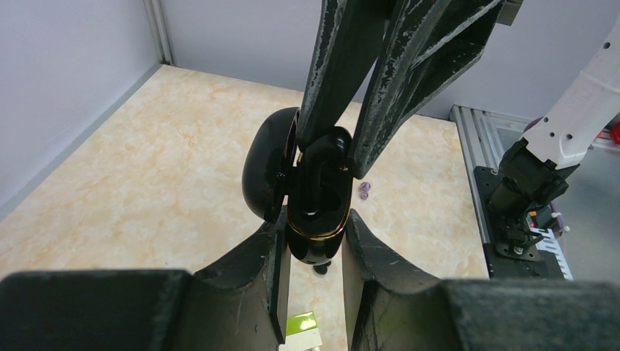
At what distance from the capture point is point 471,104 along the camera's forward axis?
0.766 metres

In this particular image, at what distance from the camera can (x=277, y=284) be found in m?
0.091

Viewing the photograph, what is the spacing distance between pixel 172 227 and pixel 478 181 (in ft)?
1.765

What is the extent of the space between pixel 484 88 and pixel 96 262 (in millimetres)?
821

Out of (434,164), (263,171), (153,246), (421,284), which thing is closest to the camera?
(421,284)

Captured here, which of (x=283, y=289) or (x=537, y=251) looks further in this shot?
(x=537, y=251)

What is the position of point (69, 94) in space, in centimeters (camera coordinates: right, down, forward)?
(-43.3, -14.3, 55.1)

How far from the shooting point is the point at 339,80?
0.341ft

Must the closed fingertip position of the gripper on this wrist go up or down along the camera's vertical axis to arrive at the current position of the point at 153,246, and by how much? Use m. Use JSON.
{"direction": "down", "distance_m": 0.081}

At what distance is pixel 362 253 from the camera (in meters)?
0.090

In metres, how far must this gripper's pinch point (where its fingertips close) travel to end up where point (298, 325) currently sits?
0.264

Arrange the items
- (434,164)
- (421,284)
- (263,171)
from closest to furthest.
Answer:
(421,284) → (263,171) → (434,164)

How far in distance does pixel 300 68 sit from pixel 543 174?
1.803 feet

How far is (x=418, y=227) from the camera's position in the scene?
0.517m

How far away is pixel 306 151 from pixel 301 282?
1.191 ft

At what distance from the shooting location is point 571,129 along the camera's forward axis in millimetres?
401

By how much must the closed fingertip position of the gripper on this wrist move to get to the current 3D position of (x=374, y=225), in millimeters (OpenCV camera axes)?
(96, 61, 359)

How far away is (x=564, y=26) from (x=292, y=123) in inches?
29.91

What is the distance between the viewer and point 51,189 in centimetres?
48.3

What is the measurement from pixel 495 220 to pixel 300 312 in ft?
1.192

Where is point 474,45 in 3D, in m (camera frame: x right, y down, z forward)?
(0.063, -0.051, 0.123)

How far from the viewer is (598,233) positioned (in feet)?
1.794

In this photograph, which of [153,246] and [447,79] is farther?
[153,246]

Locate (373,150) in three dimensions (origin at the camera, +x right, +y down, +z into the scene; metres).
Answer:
(0.019, -0.008, 0.101)

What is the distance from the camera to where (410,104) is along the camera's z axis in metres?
0.116

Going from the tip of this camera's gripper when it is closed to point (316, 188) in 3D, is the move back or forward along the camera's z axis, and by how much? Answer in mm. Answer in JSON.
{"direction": "back", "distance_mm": 43}

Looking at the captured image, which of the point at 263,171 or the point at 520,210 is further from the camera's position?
the point at 520,210
